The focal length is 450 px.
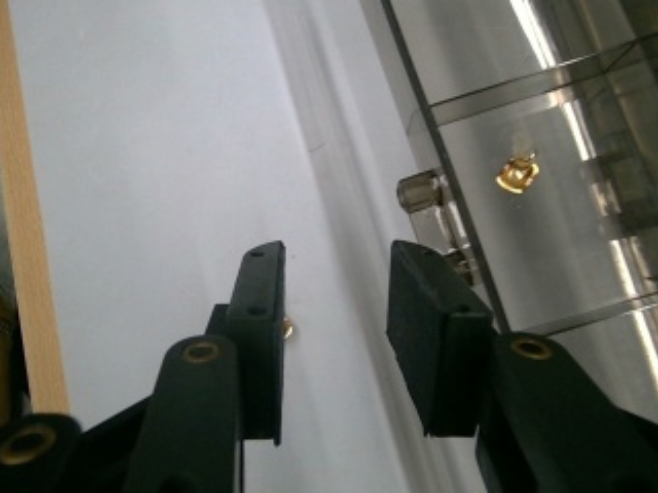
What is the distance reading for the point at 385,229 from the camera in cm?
17.7

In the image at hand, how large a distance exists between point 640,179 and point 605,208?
0.057ft

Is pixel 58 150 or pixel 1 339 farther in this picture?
pixel 1 339

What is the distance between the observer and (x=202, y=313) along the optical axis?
171 millimetres

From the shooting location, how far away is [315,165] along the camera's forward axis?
18.1 cm

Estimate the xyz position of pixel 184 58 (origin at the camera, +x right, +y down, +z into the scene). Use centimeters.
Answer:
(-6.2, -8.1, 18.7)

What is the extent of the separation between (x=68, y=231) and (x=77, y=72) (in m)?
0.07

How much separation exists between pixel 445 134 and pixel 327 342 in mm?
95

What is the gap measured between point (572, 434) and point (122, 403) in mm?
160

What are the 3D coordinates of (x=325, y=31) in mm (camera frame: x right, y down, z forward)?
(-2, -91, 190)

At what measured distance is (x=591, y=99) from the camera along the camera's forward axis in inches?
7.01

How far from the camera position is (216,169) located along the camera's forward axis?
18.0cm

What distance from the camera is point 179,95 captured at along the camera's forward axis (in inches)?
7.25

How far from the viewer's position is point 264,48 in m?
0.19

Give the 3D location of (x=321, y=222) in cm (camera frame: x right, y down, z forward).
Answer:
(-0.3, -0.9, 17.7)

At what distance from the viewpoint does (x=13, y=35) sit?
0.616 ft

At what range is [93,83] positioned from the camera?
0.605 feet

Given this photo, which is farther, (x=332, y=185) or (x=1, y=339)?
(x=1, y=339)

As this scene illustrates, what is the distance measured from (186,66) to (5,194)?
96mm

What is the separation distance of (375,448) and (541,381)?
11.9 cm
